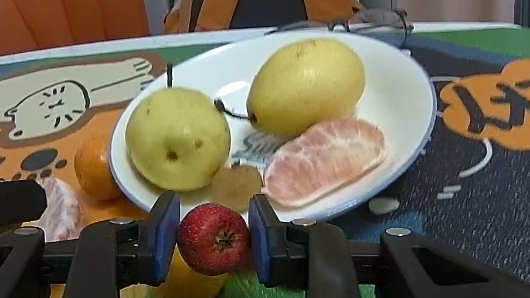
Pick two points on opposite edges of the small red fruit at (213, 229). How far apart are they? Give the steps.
Actual size: about 2.2 cm
Opposite edges: (213, 203), (213, 276)
Size in pixels = 276 - 203 = 73 px
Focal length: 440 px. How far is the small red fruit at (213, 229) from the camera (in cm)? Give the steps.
Depth = focal length * actual size / size in pixels = 440 * 2.2 / 73 = 13.3 cm
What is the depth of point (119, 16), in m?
1.09
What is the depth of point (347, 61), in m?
0.26
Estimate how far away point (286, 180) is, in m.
0.23
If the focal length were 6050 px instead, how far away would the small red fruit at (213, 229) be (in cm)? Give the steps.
Depth = focal length * actual size / size in pixels = 6050 * 2.2 / 73 = 182.3 cm
